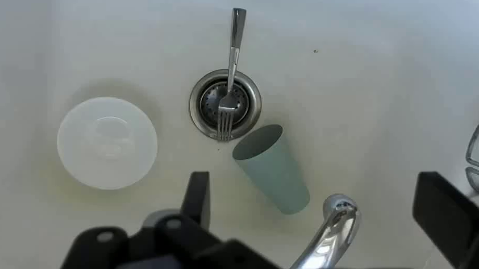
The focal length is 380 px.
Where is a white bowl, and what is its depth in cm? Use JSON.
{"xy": [107, 143], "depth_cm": 56.4}
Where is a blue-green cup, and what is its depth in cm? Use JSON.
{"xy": [273, 171], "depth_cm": 57.2}
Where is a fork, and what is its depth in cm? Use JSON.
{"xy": [234, 63], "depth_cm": 57.6}
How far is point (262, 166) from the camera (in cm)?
56.4
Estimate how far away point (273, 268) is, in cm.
9.0
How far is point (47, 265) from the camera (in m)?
0.56
